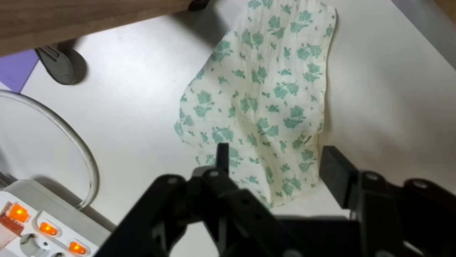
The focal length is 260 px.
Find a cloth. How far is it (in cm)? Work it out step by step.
Position in the image: (264, 89)
Opposite edges: (184, 92), (324, 107)
Size in pixels = √((324 - 184)² + (107 - 92)²) = 141 px
Physical size ≈ 16.1 cm
Distance = focal length · physical size / size in pixels = 260 · 16.1 / 141 = 29.7 cm
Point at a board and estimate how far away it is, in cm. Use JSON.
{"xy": [89, 18], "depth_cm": 14.6}
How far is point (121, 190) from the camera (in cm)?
35.8
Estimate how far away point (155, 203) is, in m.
0.10
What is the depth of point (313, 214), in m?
0.35
